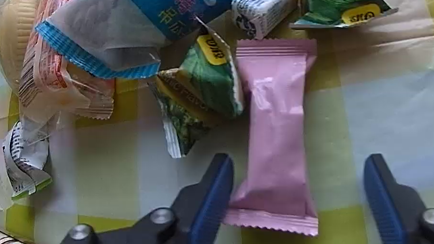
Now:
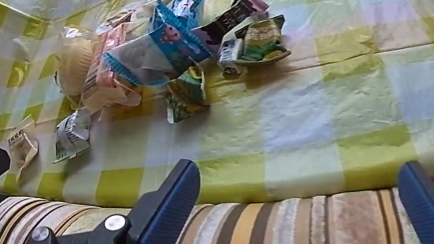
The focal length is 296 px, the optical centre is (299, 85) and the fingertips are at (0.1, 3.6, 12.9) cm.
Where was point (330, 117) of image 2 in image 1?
out of view
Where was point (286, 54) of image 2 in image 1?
[388, 13]
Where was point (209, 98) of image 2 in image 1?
[245, 100]
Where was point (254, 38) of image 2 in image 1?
out of view
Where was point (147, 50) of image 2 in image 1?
[112, 12]
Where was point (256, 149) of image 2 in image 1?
[347, 198]
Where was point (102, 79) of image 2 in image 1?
[42, 74]
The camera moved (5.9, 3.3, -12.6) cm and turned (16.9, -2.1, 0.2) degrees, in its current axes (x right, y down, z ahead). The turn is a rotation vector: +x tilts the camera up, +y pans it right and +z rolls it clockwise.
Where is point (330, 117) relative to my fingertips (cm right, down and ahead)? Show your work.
In image 1: out of view, so can't triangulate
Depth ~ 23.4 cm
Right of the camera = (x - centre x) * depth / focal length = (330 - 299) * 23.4 / 296 = 2.5 cm
Down from the camera = (y - centre y) * depth / focal length = (117 - 85) * 23.4 / 296 = 2.5 cm
From the fingertips = (right, down, depth) - fingertips = (2.5, 2.5, 23.4) - (0.1, 3.6, 12.9) = (2.4, -1.1, 10.5) cm
Between the fingers? no
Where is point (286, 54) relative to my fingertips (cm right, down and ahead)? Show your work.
In image 1: (388, 13)
Lens distortion: small
Corrected for the turn = (388, 13) rotated by (-16.9, 2.1, -0.2) degrees = (397, 101)
Shift in x = 397 - 286 = 111 px
Pixels from centre = 397 - 299 = 98 px
Depth = (focal length * move right - pixels from centre * move ahead) / shift = (296 * 5.9 - 98 * (-12.6)) / 111 = (1746.4 - (-1234.8)) / 111 = 2981.2 / 111 = 26.9 cm
Right of the camera = (x - centre x) * depth / focal length = (286 - 299) * 26.9 / 296 = -1.2 cm
Down from the camera = (y - centre y) * depth / focal length = (54 - 85) * 26.9 / 296 = -2.8 cm
From the fingertips = (right, down, depth) - fingertips = (-1.2, -2.8, 26.9) - (0.1, 3.6, 12.9) = (-1.3, -6.4, 14.0) cm
Between the fingers? no
